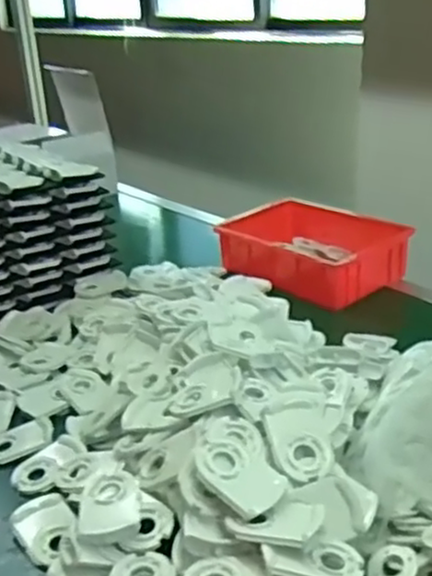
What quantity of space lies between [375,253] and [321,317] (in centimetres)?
13.7

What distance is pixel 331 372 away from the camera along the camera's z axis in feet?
2.719

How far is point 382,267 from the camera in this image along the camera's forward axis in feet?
3.954

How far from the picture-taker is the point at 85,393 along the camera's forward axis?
0.906 meters

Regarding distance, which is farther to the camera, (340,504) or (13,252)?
(13,252)

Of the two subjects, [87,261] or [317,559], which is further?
[87,261]

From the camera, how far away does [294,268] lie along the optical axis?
3.936ft

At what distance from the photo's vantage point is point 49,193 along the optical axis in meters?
1.138

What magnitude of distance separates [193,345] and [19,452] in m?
0.247

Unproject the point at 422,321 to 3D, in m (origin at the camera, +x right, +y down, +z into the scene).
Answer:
(0.360, 0.059, 1.251)

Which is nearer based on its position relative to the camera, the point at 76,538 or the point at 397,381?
the point at 76,538

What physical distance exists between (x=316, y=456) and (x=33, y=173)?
28.86 inches

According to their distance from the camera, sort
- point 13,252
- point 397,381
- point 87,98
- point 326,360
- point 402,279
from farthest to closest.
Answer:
point 87,98, point 402,279, point 13,252, point 326,360, point 397,381

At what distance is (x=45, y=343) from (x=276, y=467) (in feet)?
1.741

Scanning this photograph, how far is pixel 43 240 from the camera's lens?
3.816ft

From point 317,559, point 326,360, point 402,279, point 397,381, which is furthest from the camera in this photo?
point 402,279

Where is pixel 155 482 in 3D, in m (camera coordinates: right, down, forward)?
(-0.061, 0.194, 0.696)

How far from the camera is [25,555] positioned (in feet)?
2.209

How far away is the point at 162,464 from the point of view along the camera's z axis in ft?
2.328

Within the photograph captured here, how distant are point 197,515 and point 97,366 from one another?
0.377 m

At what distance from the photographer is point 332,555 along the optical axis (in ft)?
1.981

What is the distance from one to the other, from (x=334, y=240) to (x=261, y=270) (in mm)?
183

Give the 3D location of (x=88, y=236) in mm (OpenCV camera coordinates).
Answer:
(-219, -88, 1212)
